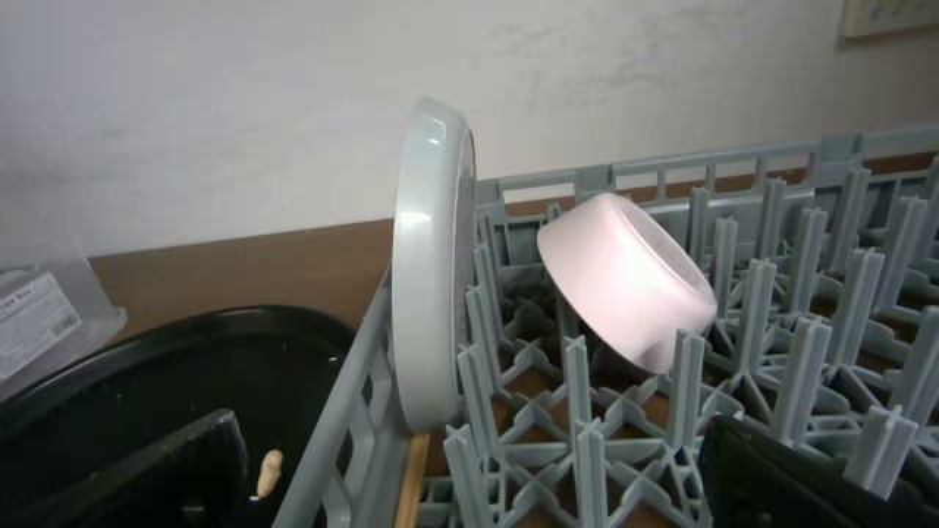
Q1. What's the spacing between the jaw tips and the grey rack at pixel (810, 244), in inches? Number only.
A1. 12.6

Q2. Tell me the gap between the fingertips and the white bowl at pixel (627, 277). Answer in inches. Number only.
A2. 7.3

